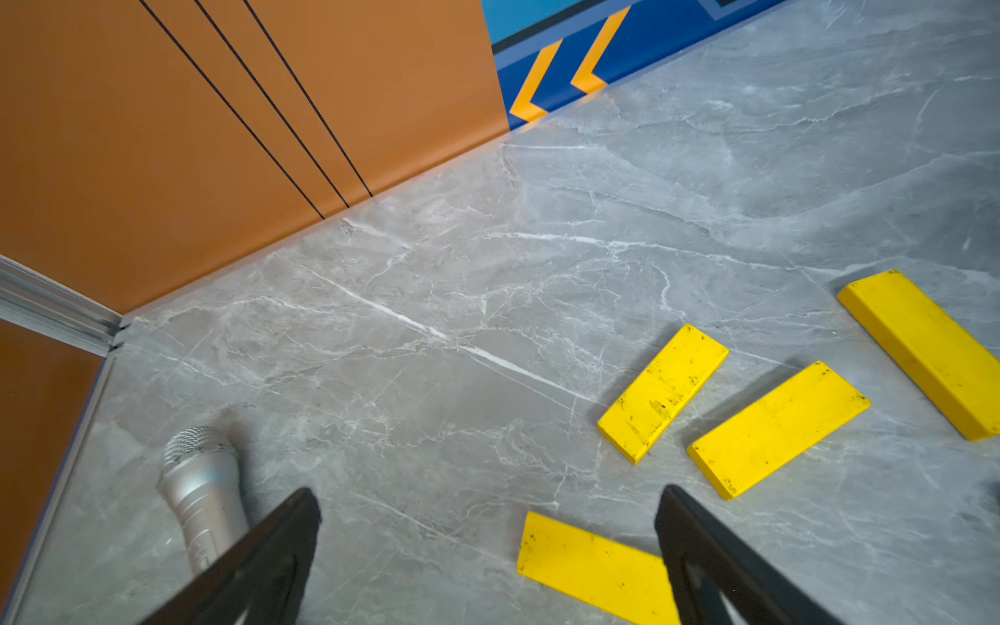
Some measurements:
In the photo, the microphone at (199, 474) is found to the left of the gripper.
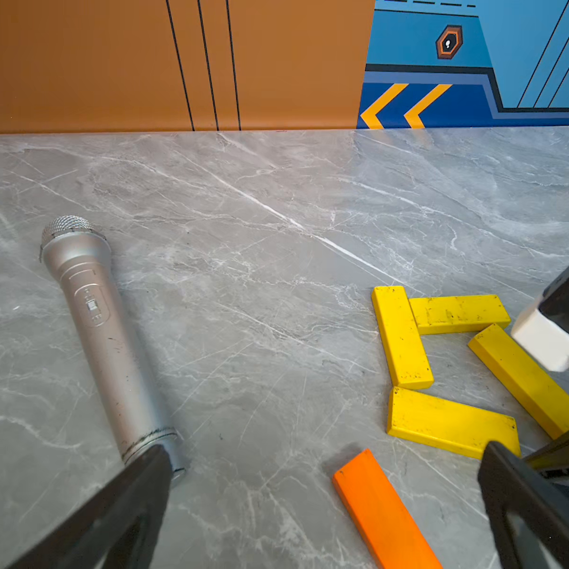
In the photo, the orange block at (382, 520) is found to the right of the gripper.
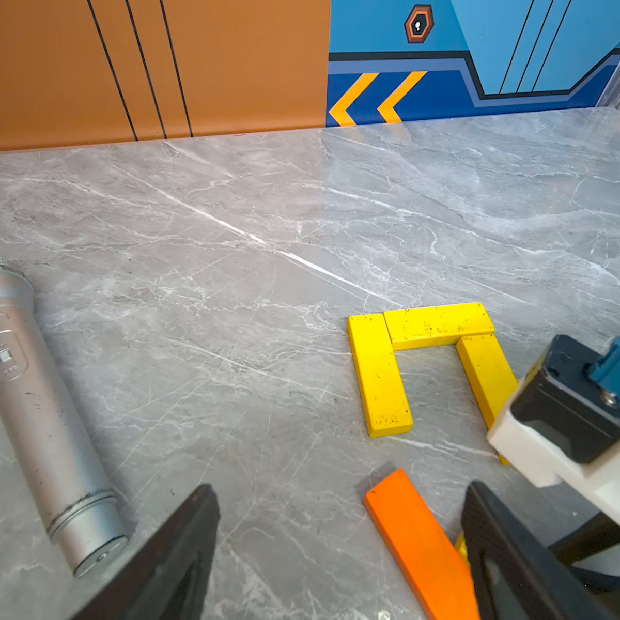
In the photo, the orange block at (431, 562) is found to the right of the gripper.
